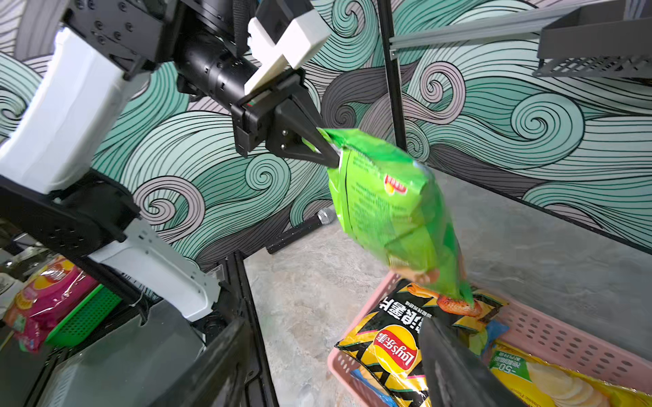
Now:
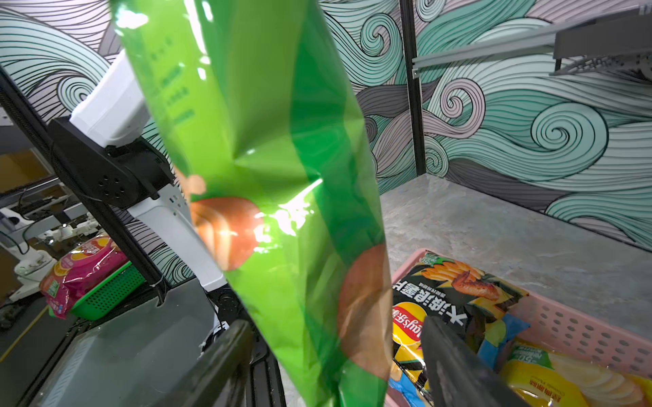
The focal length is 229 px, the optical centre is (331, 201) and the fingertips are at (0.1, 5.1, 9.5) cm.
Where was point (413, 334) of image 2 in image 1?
[401, 362]
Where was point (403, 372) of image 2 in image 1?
[394, 398]
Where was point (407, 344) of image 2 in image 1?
[397, 373]
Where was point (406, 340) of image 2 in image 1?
[395, 368]
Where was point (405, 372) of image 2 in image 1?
[396, 399]
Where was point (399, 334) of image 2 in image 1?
[388, 361]
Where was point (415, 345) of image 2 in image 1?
[404, 374]
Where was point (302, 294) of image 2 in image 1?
out of view
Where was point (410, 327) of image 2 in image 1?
[398, 353]
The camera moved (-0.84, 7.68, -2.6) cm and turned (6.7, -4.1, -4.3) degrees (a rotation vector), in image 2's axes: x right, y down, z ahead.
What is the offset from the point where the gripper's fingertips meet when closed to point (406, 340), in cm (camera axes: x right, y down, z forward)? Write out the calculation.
Match in image 1: (395, 368)
Lens distortion: small
Corrected for the turn = (395, 368) rotated by (-6.7, 4.1, 4.3) degrees = (405, 423)
Shift in y = 423 - 340 = 83 px
Pixels from centre = 423 - 201 = 222 px
Depth = (focal length * move down - pixels from centre * move ahead) / shift = (229 * 7.68 - 222 * (-2.6)) / 83 = (1758.72 - (-577.2)) / 83 = 2335.92 / 83 = 28.1 cm
Right of the camera ≈ 9.2 cm
Down from the camera ≈ 15.9 cm
Offset = (right, down, depth) - fingertips = (9.2, 15.9, 28.1) - (0.1, 5.1, 9.5) = (9.1, 10.8, 18.6) cm
Between the fingers? no
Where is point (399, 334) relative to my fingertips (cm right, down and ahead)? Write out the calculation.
Match in image 1: (388, 361)
Lens distortion: small
Corrected for the turn = (388, 361) rotated by (-6.7, 4.1, 4.3) degrees = (398, 414)
Shift in y = 414 - 334 = 80 px
Pixels from centre = 414 - 201 = 213 px
Depth = (focal length * move down - pixels from centre * move ahead) / shift = (229 * 7.68 - 213 * (-2.6)) / 80 = (1758.72 - (-553.8)) / 80 = 2312.52 / 80 = 28.9 cm
Right of the camera ≈ 8.5 cm
Down from the camera ≈ 15.7 cm
Offset = (right, down, depth) - fingertips = (8.5, 15.7, 28.9) - (0.1, 5.1, 9.5) = (8.4, 10.6, 19.4) cm
Between the fingers? no
